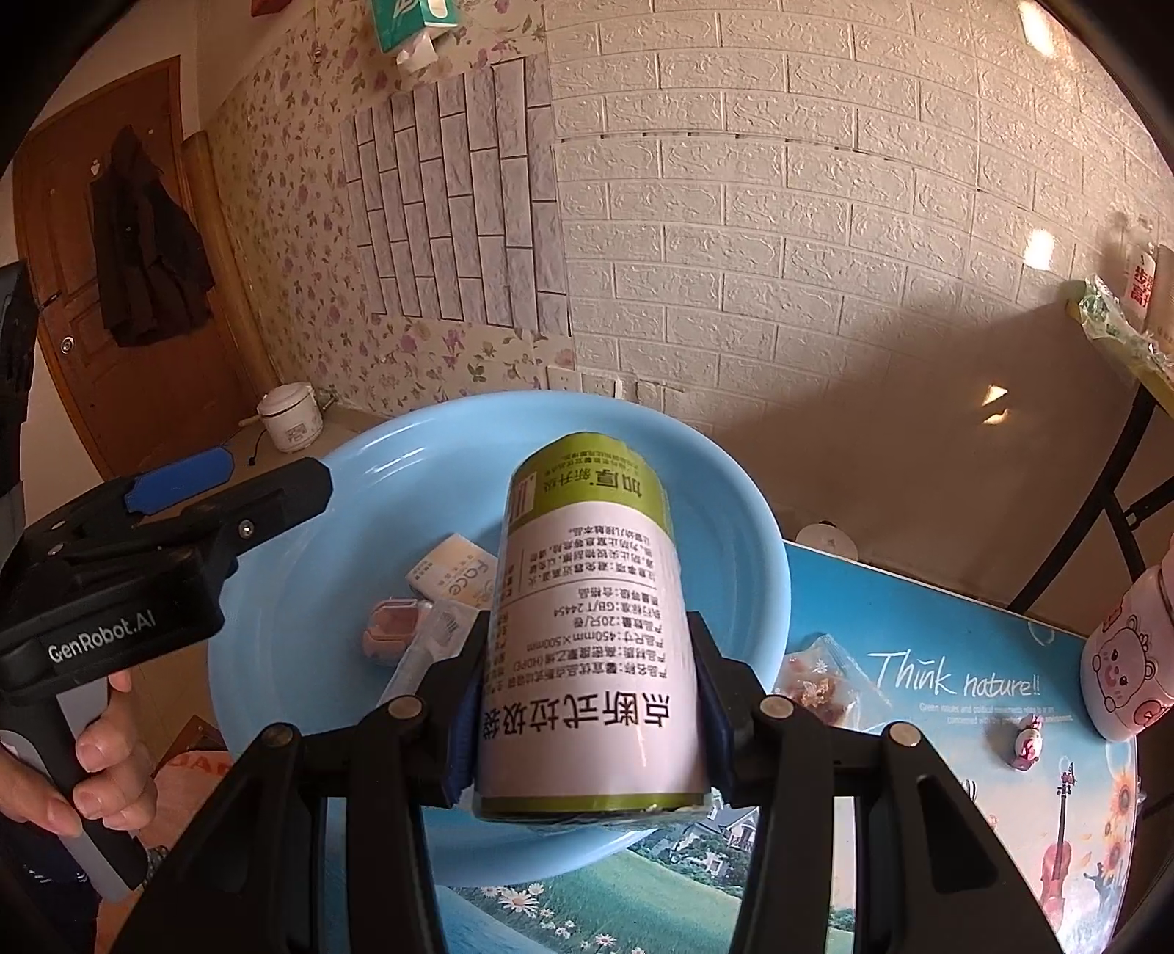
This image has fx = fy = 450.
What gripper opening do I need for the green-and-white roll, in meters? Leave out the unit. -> 0.044
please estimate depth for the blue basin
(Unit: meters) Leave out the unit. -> 0.160
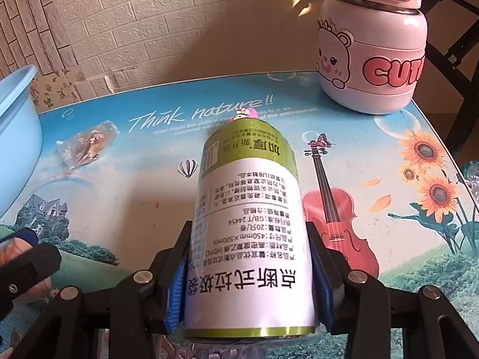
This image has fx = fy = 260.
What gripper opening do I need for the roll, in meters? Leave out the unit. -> 0.043
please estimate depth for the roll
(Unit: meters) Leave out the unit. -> 0.083
